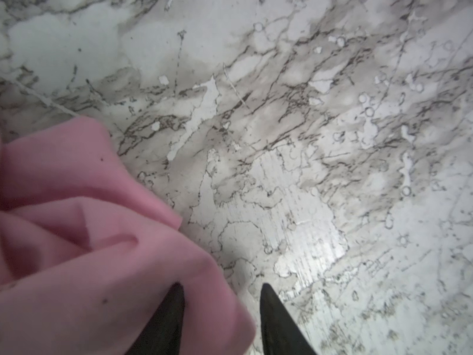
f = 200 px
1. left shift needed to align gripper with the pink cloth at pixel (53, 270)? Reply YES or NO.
YES
